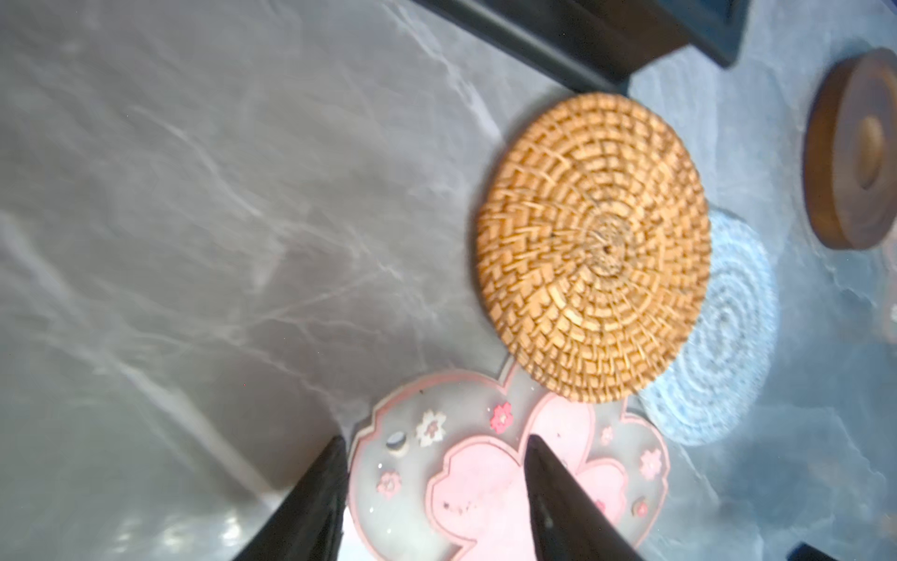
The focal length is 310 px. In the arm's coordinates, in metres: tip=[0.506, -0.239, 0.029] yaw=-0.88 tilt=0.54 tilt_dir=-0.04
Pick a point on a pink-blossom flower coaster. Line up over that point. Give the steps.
Pink-blossom flower coaster: pixel (456, 511)
Where the gripper would land: (420, 433)
Error right in the image: about 0.014 m
Error up in the image: about -0.031 m
Image right, in the arm's axes = (cos(yaw), sin(yaw)) = (cos(-0.88), sin(-0.88)) = (0.637, -0.771)
Image up, in the arm's axes = (-sin(yaw), cos(yaw)) = (0.771, 0.637)
Move = error right * image right + error up * image up = 0.014 * (0.637, -0.771) + (-0.031) * (0.771, 0.637) = (-0.015, -0.031) m
Goal = tip + move = (0.506, -0.239) + (-0.015, -0.031) = (0.491, -0.270) m
Length of the move = sqrt((-0.015)^2 + (-0.031)^2) = 0.034 m
Already lined up (within 0.02 m)? 0.034 >= 0.02, so no
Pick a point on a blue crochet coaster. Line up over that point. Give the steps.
Blue crochet coaster: pixel (699, 398)
Where the gripper would land: (420, 433)
Error right in the image: about 0.139 m
Error up in the image: about -0.009 m, ignoring height (the point only appears above the landing spot because of the viewpoint)
Image right, in the arm's axes = (cos(yaw), sin(yaw)) = (cos(-0.88), sin(-0.88)) = (0.637, -0.771)
Image up, in the arm's axes = (-sin(yaw), cos(yaw)) = (0.771, 0.637)
Move = error right * image right + error up * image up = 0.139 * (0.637, -0.771) + (-0.009) * (0.771, 0.637) = (0.082, -0.113) m
Goal = tip + move = (0.506, -0.239) + (0.082, -0.113) = (0.588, -0.352) m
Length of the move = sqrt(0.082^2 + (-0.113)^2) = 0.140 m
Already lined up (within 0.02 m)? 0.140 >= 0.02, so no
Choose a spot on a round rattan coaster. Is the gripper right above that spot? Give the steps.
Round rattan coaster: pixel (593, 228)
Where the gripper would land: (420, 433)
Error right in the image: about 0.063 m
Error up in the image: about 0.065 m
Image right, in the arm's axes = (cos(yaw), sin(yaw)) = (cos(-0.88), sin(-0.88)) = (0.637, -0.771)
Image up, in the arm's axes = (-sin(yaw), cos(yaw)) = (0.771, 0.637)
Move = error right * image right + error up * image up = 0.063 * (0.637, -0.771) + 0.065 * (0.771, 0.637) = (0.090, -0.007) m
Goal = tip + move = (0.506, -0.239) + (0.090, -0.007) = (0.596, -0.246) m
Length of the move = sqrt(0.090^2 + (-0.007)^2) = 0.090 m
Lined up (within 0.02 m)? 0.090 >= 0.02, so no
